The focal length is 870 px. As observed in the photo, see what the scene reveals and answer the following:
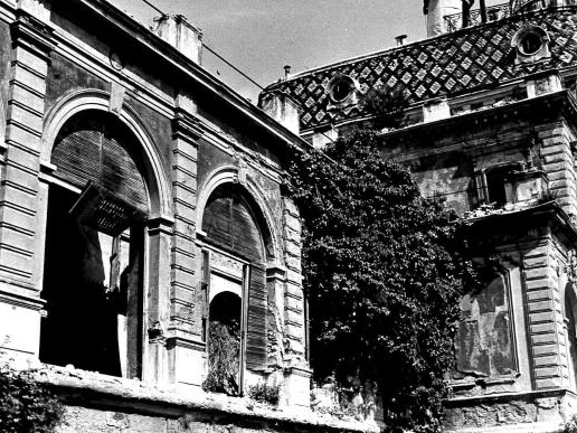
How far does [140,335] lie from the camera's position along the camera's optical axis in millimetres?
12932

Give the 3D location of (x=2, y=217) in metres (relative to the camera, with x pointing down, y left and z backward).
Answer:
(0.01, 3.47, -10.71)

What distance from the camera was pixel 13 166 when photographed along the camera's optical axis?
11031mm

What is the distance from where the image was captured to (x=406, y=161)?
2432 cm

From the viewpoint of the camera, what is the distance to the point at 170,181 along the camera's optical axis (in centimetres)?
1380

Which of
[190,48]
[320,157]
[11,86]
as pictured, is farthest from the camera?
[320,157]

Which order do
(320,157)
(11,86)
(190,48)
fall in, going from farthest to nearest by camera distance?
(320,157)
(190,48)
(11,86)

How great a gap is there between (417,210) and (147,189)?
28.0ft

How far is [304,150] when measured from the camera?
17.6 metres

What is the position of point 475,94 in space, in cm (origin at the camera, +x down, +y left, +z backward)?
(-381, -585, -2710)

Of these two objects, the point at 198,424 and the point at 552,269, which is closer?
the point at 198,424

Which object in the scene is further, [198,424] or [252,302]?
[252,302]

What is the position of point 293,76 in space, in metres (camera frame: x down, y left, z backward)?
(-5.11, -0.19, -31.87)

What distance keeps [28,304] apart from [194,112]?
5069mm

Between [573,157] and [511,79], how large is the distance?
403cm

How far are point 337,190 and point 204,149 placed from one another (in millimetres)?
4334

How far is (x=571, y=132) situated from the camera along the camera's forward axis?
2414 centimetres

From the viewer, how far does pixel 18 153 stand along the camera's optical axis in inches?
438

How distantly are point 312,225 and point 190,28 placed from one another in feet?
16.5

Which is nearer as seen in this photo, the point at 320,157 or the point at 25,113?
the point at 25,113

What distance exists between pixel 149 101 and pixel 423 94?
53.1ft

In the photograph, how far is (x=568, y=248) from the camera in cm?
2226

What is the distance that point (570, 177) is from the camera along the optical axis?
23345mm
